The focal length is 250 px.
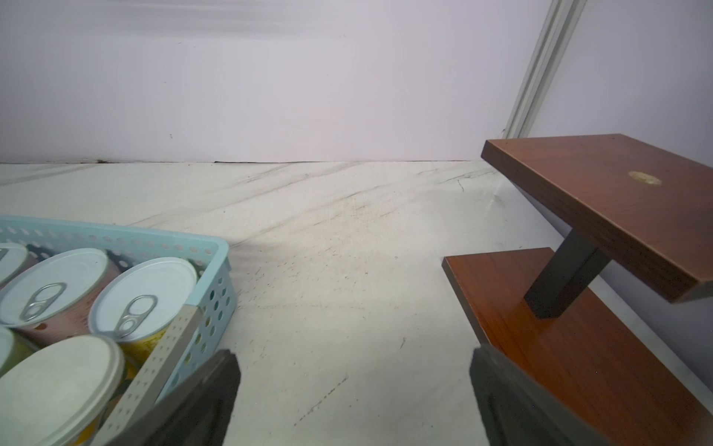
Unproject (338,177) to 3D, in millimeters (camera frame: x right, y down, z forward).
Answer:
(-26, -71, 478)

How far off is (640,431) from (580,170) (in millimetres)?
193

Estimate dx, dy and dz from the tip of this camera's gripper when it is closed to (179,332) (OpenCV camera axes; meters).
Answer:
(-0.117, 0.021, 0.073)

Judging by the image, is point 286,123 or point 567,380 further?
point 286,123

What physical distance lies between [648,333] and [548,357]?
0.443 ft

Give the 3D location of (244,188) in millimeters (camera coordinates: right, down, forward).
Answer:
(-190, -48, 443)

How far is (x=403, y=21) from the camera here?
388 millimetres

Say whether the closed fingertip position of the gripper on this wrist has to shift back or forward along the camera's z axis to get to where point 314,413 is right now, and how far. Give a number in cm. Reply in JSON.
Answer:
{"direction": "forward", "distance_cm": 11.1}

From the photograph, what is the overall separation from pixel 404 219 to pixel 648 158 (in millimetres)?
253

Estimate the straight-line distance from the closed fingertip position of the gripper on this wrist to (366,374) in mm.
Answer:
158

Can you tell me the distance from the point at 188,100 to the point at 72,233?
0.280 m

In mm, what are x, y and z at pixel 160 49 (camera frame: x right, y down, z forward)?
(-299, -245, 390)

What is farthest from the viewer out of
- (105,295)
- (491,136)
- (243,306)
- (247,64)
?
(491,136)

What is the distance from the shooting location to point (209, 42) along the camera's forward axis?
0.388 m

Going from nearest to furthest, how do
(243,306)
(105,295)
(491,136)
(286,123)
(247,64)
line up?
(105,295) → (243,306) → (247,64) → (286,123) → (491,136)

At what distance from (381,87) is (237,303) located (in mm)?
388

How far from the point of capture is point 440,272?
319 mm

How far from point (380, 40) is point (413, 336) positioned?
15.92 inches

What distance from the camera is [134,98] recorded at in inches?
16.89

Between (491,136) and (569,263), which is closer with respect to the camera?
(569,263)

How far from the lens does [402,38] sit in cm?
40.0

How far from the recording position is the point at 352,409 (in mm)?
209

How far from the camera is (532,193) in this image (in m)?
0.181

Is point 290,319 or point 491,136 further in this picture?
point 491,136

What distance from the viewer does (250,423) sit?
20.0 cm

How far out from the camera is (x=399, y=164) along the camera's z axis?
0.524 m

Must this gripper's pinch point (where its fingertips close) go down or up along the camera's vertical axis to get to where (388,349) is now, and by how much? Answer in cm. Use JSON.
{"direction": "down", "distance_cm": 7.0}
